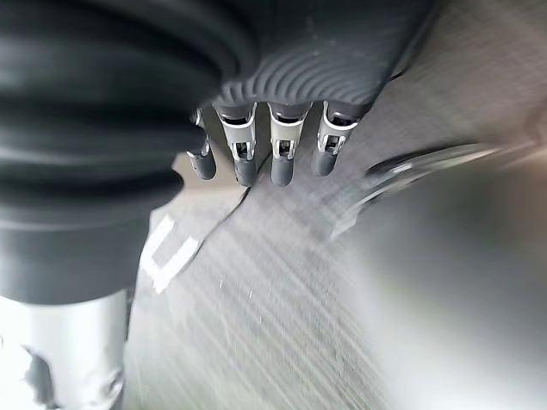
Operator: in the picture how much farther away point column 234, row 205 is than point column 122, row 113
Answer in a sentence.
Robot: It's 30.1 inches deeper.
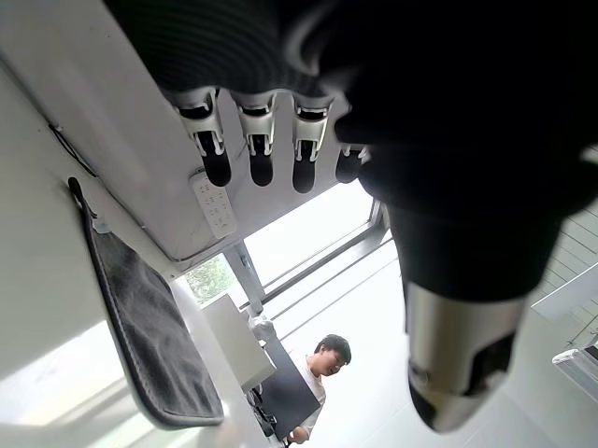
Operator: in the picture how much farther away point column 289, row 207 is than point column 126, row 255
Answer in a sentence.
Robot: It's 23.5 inches deeper.
